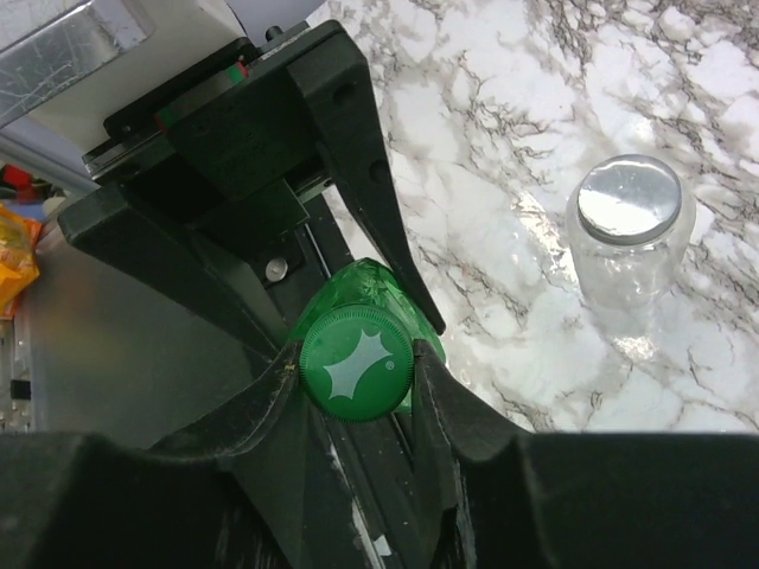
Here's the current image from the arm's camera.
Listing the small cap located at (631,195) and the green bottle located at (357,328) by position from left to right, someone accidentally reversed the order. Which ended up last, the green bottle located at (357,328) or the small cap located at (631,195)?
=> The green bottle.
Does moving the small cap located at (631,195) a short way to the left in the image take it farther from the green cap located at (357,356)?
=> No.
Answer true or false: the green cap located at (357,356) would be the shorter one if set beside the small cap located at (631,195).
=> True.
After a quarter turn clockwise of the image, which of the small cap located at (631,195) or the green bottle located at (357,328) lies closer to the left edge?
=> The green bottle.
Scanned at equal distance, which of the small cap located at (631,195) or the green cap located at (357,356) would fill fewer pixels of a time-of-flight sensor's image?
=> The green cap.
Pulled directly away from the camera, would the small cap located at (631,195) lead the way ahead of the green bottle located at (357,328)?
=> Yes.
